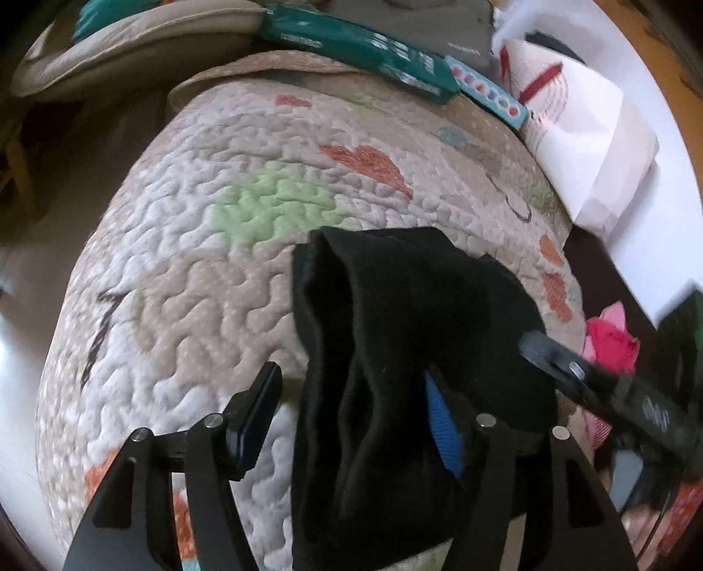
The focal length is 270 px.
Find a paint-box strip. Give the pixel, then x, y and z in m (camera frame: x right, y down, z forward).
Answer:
[488,92], at (0.277, -0.405, 0.372)

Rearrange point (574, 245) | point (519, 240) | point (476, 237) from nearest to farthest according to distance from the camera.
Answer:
1. point (476, 237)
2. point (519, 240)
3. point (574, 245)

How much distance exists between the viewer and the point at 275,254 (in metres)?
0.155

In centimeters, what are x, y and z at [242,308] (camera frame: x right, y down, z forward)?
(-5.6, 0.7, 13.3)

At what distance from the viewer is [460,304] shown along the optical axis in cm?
13.1

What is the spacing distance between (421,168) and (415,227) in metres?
0.123

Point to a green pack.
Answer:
[360, 48]

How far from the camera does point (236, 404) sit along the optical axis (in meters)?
0.082

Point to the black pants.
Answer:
[396,352]

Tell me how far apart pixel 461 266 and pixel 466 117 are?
40.6 centimetres

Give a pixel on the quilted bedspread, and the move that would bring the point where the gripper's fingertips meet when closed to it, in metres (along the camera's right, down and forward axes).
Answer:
[185,272], offset (-0.089, -0.047, -0.003)

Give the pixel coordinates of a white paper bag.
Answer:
[580, 128]

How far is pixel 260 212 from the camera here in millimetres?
163

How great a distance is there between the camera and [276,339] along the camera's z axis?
133 mm

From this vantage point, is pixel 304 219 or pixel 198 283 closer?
pixel 198 283

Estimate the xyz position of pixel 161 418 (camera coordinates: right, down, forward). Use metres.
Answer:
(-0.087, 0.057, 0.093)

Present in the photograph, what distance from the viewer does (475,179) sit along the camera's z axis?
340 millimetres

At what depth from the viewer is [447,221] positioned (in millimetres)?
239

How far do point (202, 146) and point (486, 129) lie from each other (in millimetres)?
472

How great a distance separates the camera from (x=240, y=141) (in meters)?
0.185

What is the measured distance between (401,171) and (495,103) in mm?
376

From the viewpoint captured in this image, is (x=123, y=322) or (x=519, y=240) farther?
(x=519, y=240)
